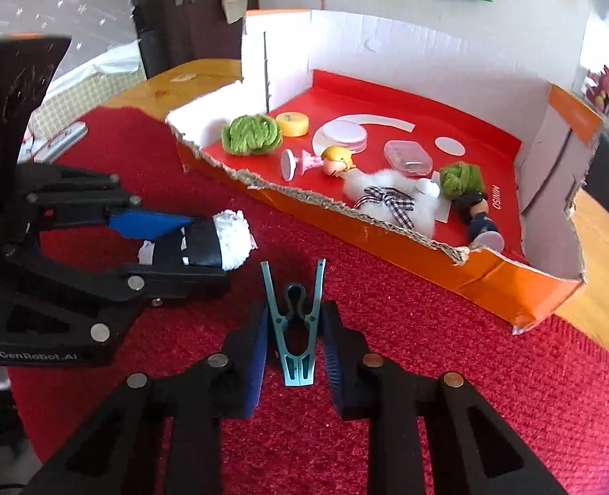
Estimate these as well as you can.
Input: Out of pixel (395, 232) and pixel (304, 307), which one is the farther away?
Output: pixel (304, 307)
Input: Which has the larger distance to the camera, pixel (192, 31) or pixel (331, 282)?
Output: pixel (192, 31)
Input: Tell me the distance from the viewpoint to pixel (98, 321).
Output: approx. 2.8 inches
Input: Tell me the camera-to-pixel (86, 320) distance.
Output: approx. 2.6 inches
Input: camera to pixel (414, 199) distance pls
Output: approx. 5.9 inches
